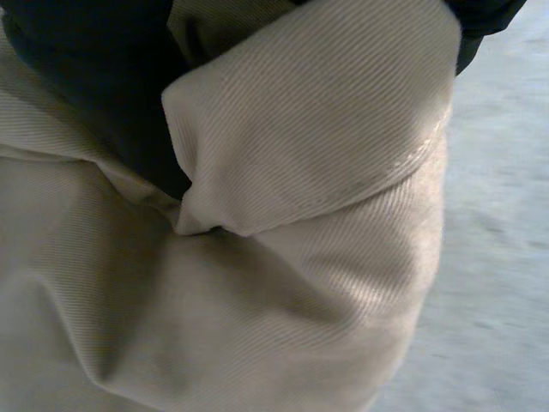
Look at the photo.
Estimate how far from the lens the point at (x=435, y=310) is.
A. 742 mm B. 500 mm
B. 500 mm
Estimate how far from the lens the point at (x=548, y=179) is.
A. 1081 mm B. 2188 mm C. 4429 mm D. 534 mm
D. 534 mm
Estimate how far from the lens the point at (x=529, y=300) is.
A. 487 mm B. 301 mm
A. 487 mm
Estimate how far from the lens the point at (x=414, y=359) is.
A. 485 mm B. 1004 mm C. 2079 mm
A. 485 mm
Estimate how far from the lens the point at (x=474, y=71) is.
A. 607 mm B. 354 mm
A. 607 mm
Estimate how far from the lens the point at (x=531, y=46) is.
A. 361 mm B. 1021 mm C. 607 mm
C. 607 mm
